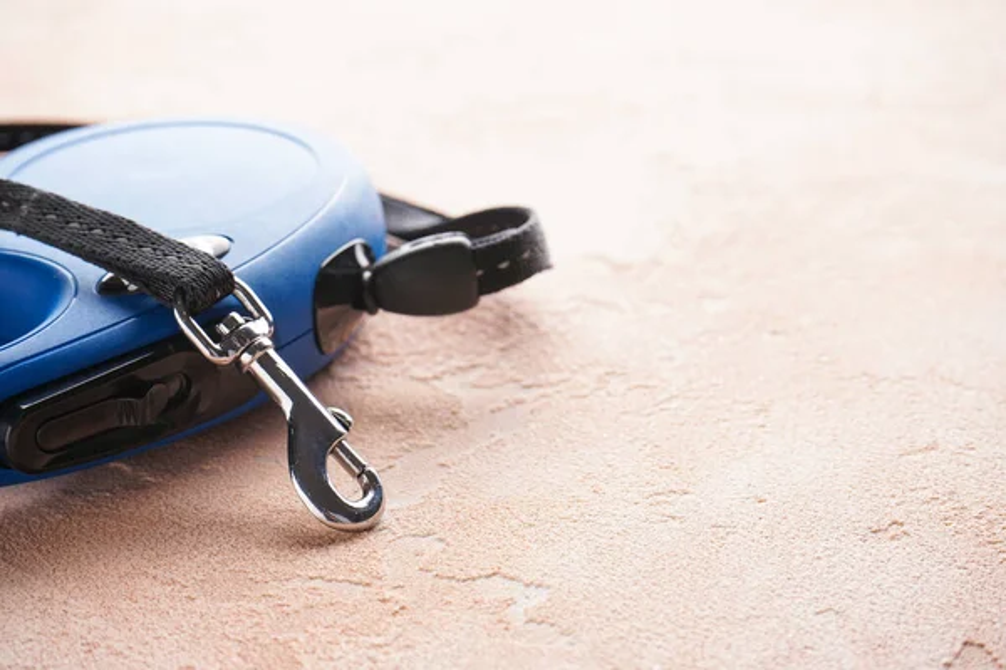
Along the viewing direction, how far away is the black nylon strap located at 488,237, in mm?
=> 416 millimetres.
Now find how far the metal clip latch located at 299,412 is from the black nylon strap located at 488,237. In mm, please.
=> 80 millimetres.
